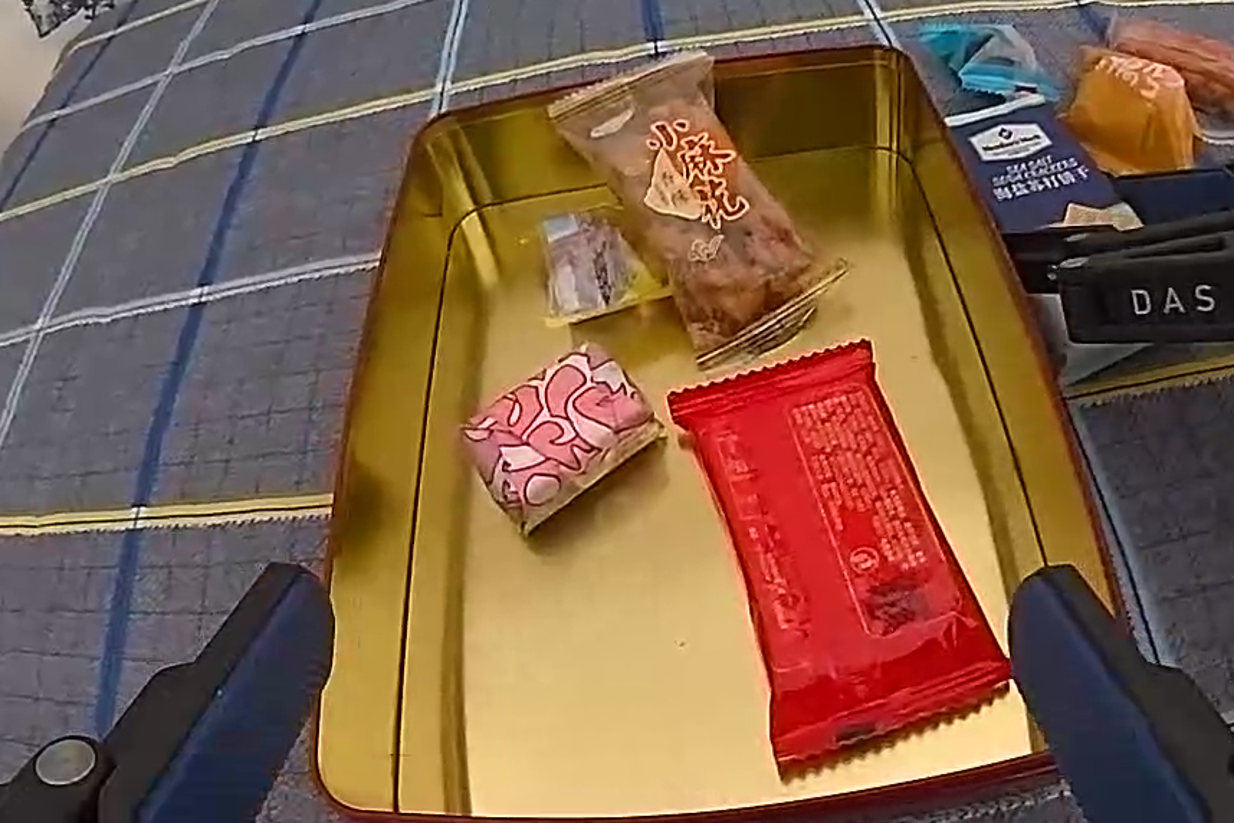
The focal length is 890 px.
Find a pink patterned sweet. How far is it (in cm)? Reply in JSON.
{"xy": [568, 425], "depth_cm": 23.7}
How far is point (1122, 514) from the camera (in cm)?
22.1
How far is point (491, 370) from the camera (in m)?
0.287
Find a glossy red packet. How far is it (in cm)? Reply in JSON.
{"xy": [872, 632], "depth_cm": 20.0}
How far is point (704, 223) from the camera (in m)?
0.269
